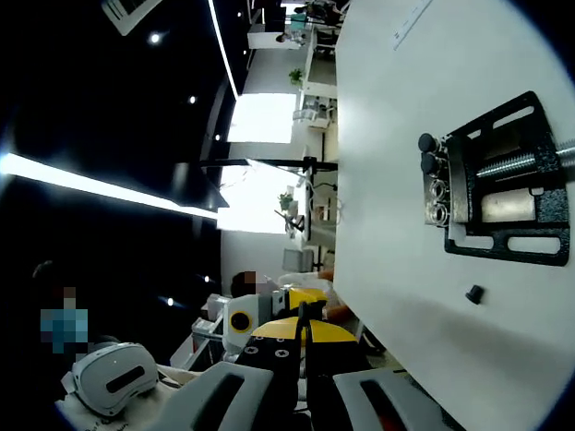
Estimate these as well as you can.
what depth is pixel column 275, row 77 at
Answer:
411.5 cm.
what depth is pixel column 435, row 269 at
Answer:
17.8 cm.
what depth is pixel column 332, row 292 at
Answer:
90.0 cm.
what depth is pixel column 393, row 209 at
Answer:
29.6 cm.
